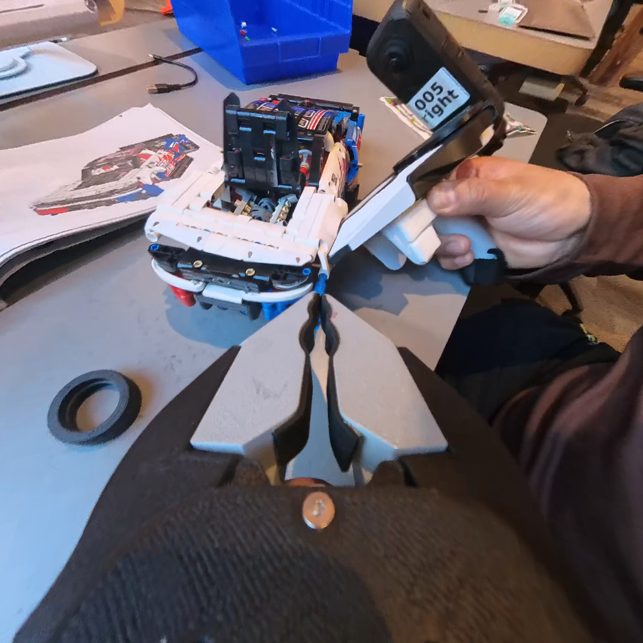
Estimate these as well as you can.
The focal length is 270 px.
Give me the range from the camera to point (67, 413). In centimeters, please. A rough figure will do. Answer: roughly 16 cm
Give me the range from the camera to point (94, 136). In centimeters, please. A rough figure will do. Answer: roughly 32 cm
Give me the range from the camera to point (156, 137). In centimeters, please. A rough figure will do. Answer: roughly 33 cm
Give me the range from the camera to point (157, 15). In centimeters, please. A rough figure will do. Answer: roughly 219 cm
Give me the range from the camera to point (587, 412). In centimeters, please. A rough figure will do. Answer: roughly 21 cm
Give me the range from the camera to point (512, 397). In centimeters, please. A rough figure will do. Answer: roughly 29 cm
